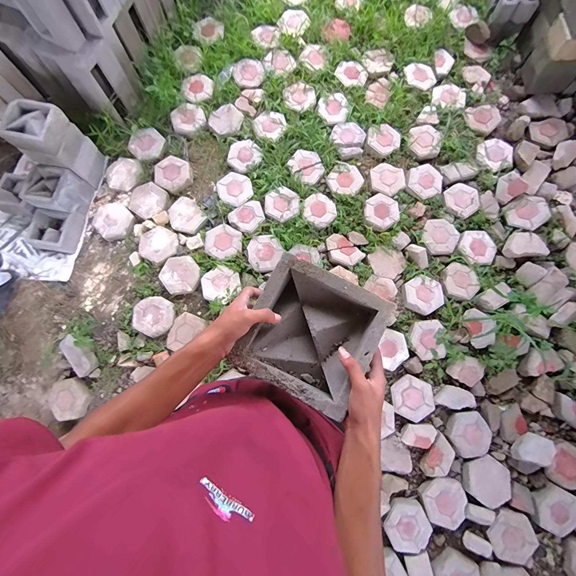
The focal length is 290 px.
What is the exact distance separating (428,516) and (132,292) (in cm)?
181.5

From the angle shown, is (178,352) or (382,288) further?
(382,288)

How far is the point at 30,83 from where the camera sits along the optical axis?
1.64 m

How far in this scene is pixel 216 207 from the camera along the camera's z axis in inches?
64.49

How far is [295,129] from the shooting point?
1718 mm

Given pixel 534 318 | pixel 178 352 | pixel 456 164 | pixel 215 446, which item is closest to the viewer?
pixel 215 446

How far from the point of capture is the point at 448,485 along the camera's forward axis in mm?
1346

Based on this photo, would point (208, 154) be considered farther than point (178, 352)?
Yes

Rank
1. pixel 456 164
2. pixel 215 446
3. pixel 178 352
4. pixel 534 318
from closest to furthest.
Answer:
pixel 215 446 → pixel 178 352 → pixel 534 318 → pixel 456 164

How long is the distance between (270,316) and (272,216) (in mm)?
1266

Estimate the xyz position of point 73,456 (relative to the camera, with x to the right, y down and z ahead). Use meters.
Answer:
(-0.164, 0.129, 0.219)

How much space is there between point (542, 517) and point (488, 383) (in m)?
0.63

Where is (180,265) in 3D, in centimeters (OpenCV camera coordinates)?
(-57.0, -11.6, 153.4)

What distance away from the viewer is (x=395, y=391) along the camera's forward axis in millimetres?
1422

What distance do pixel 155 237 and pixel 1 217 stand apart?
85.3 centimetres

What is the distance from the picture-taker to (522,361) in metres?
1.44

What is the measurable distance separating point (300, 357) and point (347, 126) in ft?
5.51

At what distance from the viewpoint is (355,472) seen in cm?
38.9

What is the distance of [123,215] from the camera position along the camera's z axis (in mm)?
1585

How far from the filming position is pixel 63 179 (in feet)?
4.79

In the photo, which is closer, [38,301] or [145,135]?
[38,301]

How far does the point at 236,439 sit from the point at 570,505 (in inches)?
73.71

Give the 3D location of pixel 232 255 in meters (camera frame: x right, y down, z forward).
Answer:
(-0.300, -0.174, 1.564)
